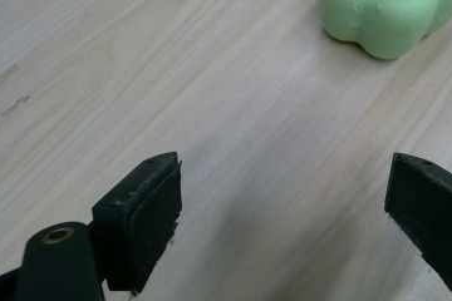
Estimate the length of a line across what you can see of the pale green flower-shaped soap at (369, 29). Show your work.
Actual size: about 5.4 cm
Edge pixels: (325, 29), (437, 29)
Apparent size = 437 - 325 = 112 px
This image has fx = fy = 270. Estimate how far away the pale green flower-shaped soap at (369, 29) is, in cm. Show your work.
Depth = focal length * actual size / apparent size = 270 * 5.4 / 112 = 13.0 cm
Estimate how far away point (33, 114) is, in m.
0.158
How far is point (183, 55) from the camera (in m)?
0.159
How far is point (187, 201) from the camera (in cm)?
13.2
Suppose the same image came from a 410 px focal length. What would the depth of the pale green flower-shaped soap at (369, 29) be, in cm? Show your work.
Depth = focal length * actual size / apparent size = 410 * 5.4 / 112 = 19.8 cm
